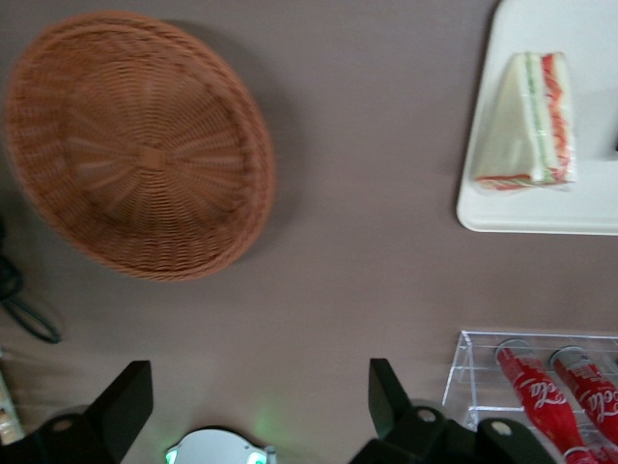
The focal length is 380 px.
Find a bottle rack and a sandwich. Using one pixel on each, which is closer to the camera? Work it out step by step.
Bottle rack: pixel (541, 388), depth ~ 47.6 cm
Sandwich: pixel (526, 120), depth ~ 35.8 cm
Depths: 35.8 < 47.6
Closer to the camera: sandwich
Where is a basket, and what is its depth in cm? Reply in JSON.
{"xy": [140, 145], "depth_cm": 43.7}
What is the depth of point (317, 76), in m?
0.408
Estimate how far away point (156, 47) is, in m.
0.370
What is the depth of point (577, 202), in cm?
45.9
